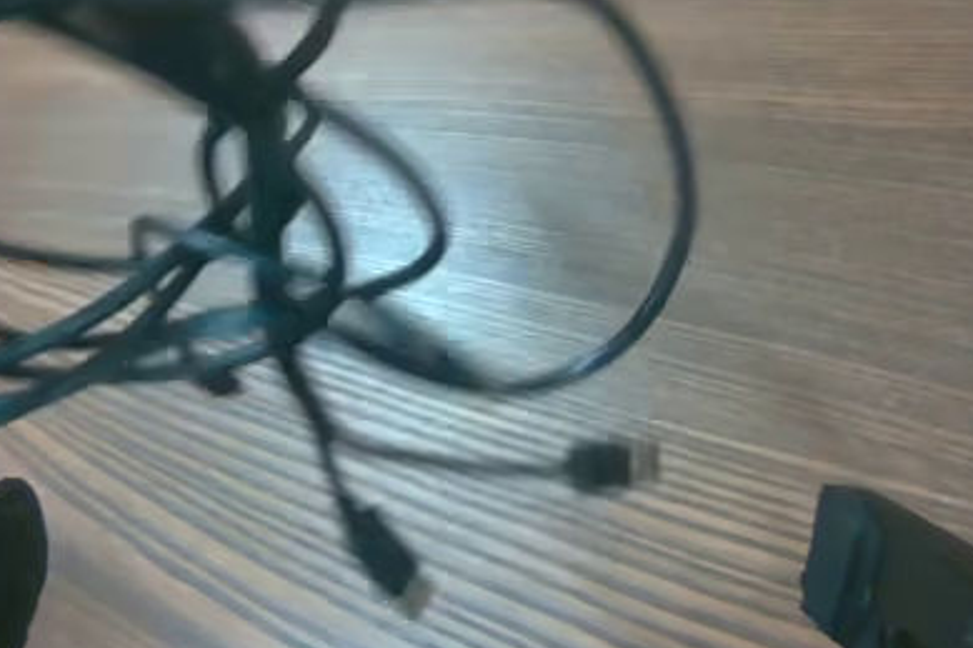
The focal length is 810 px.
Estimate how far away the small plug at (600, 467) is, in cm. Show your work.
Physical span ≈ 3.4 cm
Opposite edges: (564, 467), (659, 467)
Apparent span = 659 - 564 = 95 px
Distance = focal length · physical span / apparent span = 810 · 3.4 / 95 = 29.0 cm
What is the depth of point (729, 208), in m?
0.298
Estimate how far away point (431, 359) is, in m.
0.339
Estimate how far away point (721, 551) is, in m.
0.261
